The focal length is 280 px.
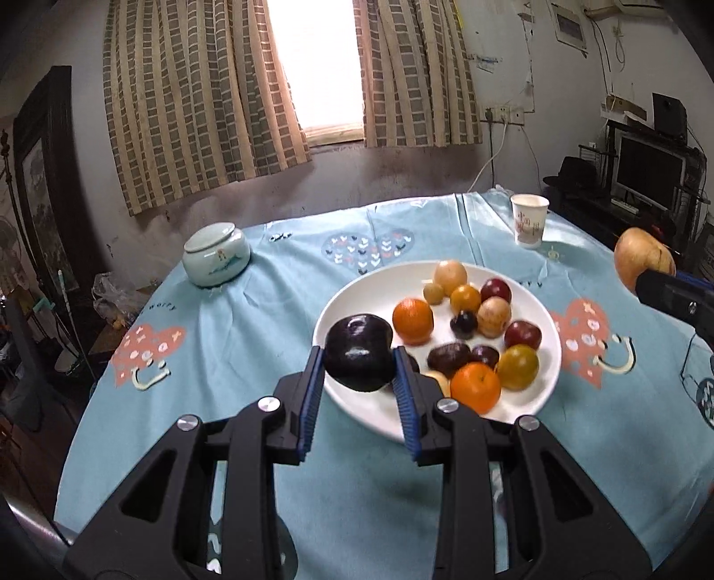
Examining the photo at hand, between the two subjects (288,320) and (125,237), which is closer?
(288,320)

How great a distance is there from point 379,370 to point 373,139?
93.6 cm

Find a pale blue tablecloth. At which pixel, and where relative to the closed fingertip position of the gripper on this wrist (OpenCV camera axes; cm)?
(250, 330), offset (-14.0, 2.8, 21.0)

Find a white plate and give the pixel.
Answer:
(348, 307)

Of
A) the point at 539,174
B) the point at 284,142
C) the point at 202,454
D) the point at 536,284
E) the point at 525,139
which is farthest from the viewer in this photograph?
the point at 539,174

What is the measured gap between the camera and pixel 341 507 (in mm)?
157

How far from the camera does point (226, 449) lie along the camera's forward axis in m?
0.065

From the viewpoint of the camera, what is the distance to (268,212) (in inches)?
42.84

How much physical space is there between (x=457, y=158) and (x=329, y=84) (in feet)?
1.983

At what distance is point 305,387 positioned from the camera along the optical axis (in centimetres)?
9.2

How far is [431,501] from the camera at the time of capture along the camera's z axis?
151 millimetres

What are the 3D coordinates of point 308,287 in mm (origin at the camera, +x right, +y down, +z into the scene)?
(-73, 7, 410)

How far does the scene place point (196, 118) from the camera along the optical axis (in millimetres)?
737

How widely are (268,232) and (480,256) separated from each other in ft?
1.479

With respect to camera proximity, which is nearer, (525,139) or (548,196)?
(525,139)

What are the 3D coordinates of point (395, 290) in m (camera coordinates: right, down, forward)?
(0.050, 0.010, 0.353)

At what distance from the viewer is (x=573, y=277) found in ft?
1.063

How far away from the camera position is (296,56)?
0.760m

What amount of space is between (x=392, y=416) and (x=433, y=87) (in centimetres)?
95.1
